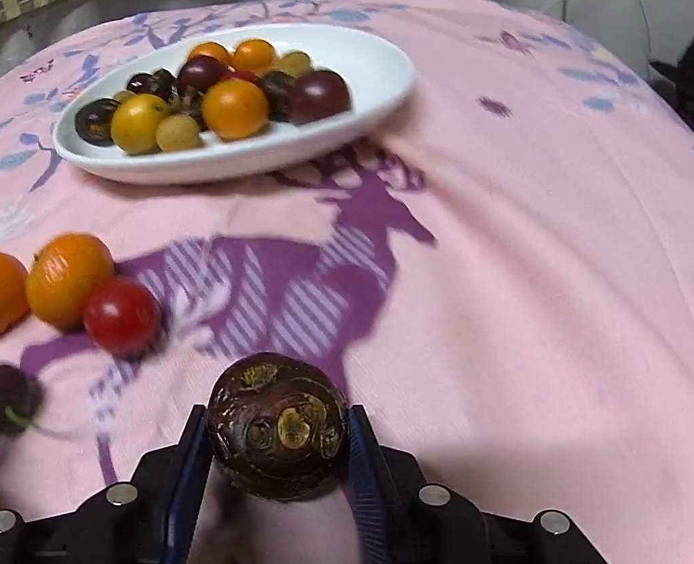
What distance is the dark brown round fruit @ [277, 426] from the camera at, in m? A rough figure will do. 0.10 m
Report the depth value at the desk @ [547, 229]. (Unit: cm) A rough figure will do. 17 cm
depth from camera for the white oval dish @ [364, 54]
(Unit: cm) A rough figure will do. 30 cm
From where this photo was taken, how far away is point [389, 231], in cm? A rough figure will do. 19 cm
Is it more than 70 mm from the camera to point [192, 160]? yes
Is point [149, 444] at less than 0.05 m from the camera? no
